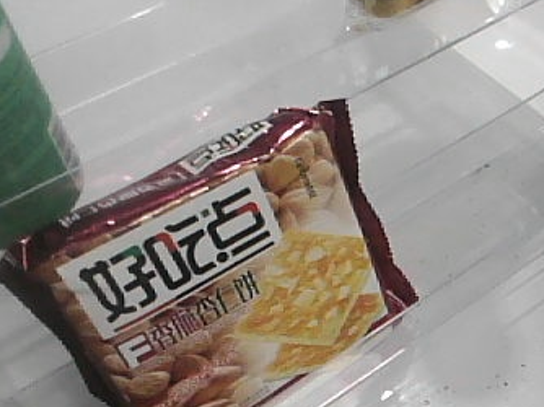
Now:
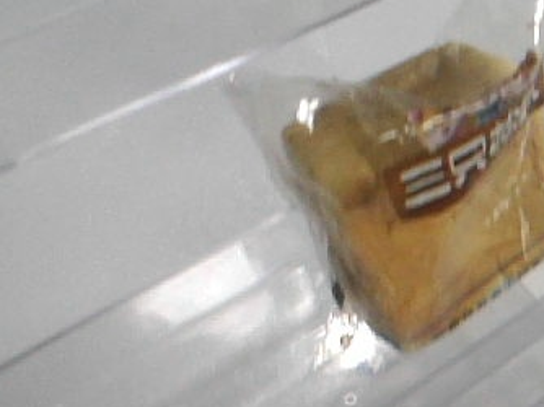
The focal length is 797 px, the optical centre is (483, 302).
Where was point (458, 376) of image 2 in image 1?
[448, 130]
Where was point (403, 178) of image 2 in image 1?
out of view
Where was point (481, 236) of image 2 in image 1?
out of view
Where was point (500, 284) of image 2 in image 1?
out of view
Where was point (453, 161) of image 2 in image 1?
out of view
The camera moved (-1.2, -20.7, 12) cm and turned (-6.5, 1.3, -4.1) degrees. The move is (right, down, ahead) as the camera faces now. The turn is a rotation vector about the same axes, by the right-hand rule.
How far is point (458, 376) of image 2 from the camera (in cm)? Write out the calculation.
Same point in image 1: (448, 130)
Lens distortion: small
With the camera's turn undone = (448, 130) rotated by (6.5, -1.3, 4.1) degrees = (445, 30)
Shift in y = 30 - 376 = -346 px
Pixels from centre = 30 - 302 = -272 px
Depth = (focal length × move down - pixels from centre × move ahead) / shift = (797 × (-20.7) - (-272) × 12) / (-346) = (-16497.9 - (-3264)) / (-346) = -13233.9 / (-346) = 38.2 cm
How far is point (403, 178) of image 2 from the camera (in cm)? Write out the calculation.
Same point in image 1: out of view, so can't triangulate
Estimated depth ≈ 21.8 cm
